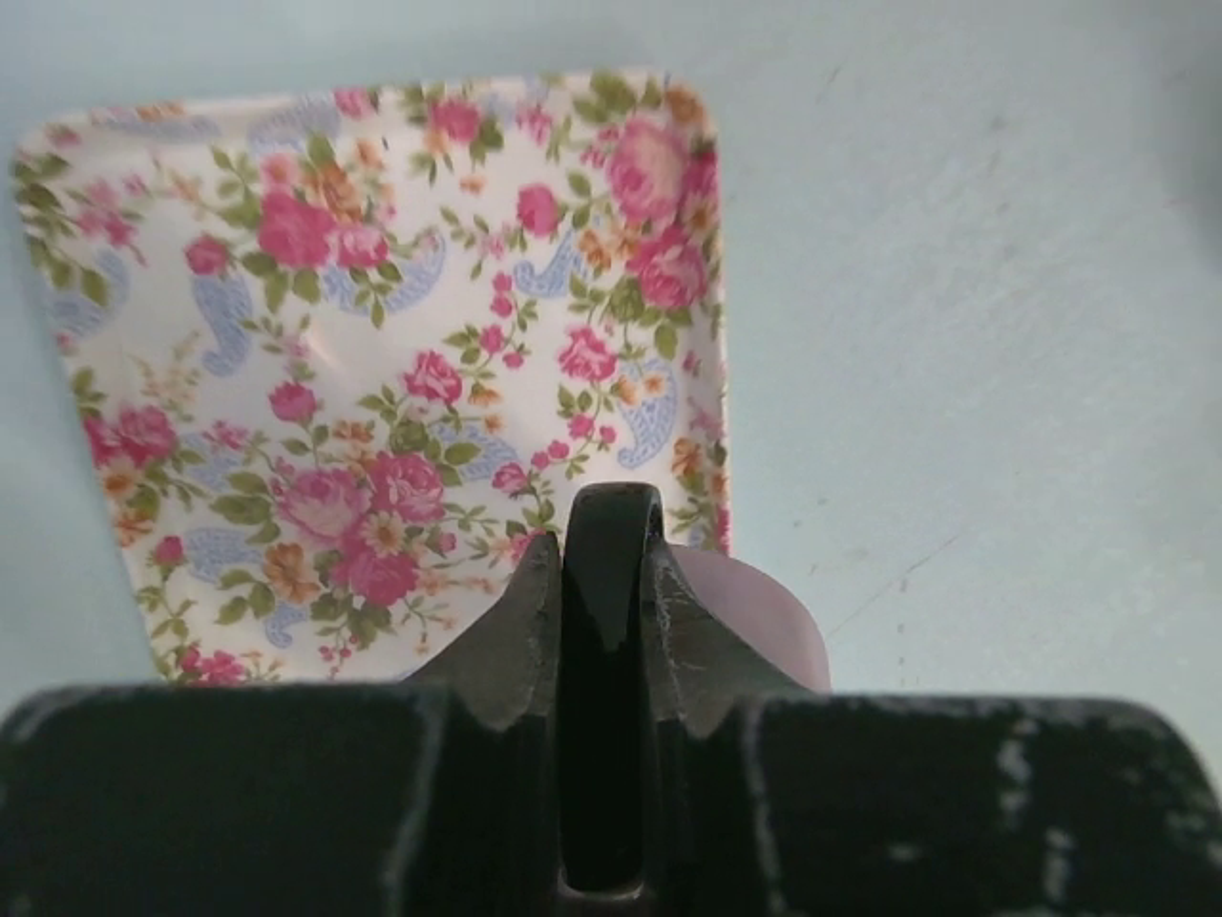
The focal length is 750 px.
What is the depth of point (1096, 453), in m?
0.279
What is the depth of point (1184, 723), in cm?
32.0
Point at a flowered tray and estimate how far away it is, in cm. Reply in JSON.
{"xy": [363, 323], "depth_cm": 25.1}
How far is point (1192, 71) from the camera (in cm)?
23.8
